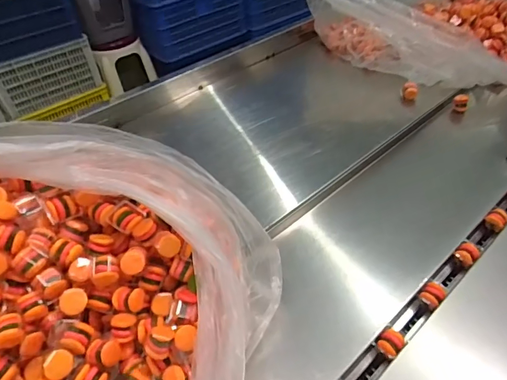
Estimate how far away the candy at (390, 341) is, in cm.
55.6
